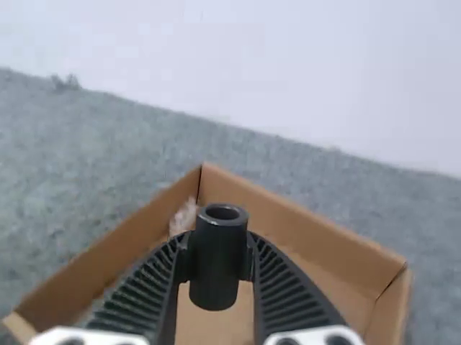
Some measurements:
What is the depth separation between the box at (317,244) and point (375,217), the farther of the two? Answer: 2.8 inches
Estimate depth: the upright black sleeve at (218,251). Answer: 4.3 inches
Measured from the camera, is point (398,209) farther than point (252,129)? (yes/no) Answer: no
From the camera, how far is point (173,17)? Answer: 14.9 inches
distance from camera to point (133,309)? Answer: 3.2 inches
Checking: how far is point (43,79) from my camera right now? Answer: 19.2 inches
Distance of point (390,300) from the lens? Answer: 7.6 inches
